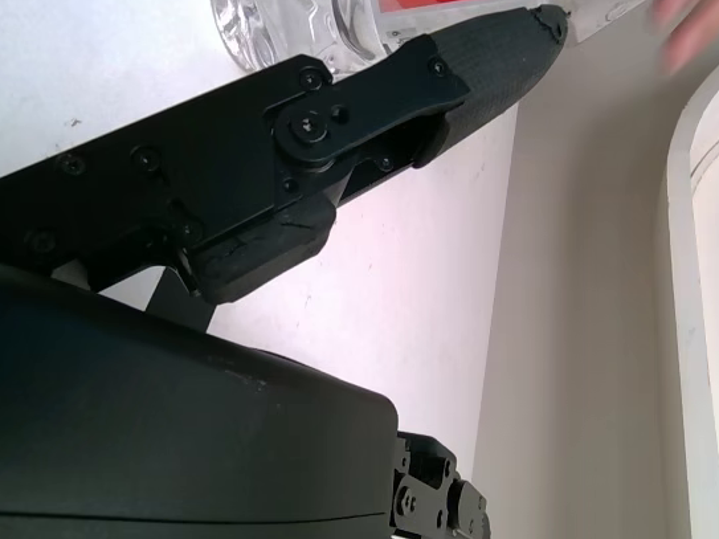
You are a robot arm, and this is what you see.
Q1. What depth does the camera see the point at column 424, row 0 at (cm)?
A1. 15.2 cm

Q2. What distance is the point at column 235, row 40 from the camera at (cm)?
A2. 20.6 cm

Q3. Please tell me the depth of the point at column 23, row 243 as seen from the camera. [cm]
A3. 6.6 cm

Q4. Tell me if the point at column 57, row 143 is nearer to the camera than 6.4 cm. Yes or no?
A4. no

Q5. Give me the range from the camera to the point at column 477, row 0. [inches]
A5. 5.8 in

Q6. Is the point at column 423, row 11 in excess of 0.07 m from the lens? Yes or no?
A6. yes

